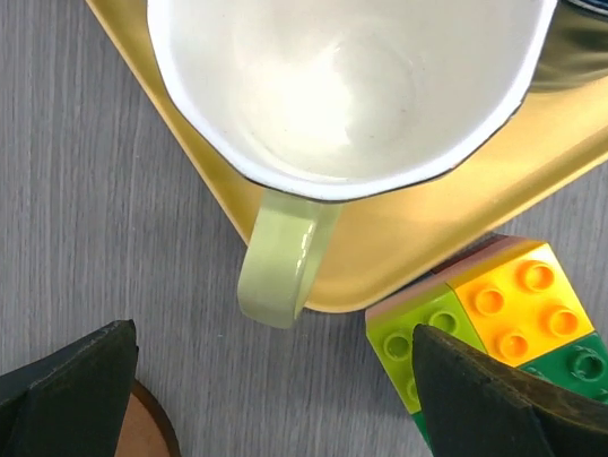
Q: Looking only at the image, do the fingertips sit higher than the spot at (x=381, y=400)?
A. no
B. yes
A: B
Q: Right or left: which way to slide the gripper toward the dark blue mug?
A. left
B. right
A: B
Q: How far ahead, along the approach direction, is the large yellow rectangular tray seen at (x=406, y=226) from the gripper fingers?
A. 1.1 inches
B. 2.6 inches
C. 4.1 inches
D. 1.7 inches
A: B
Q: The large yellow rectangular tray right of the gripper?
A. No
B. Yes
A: B
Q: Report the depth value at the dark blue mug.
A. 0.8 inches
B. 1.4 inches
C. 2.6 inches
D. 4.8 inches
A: D
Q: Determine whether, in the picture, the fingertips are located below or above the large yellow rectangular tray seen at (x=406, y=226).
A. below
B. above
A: A
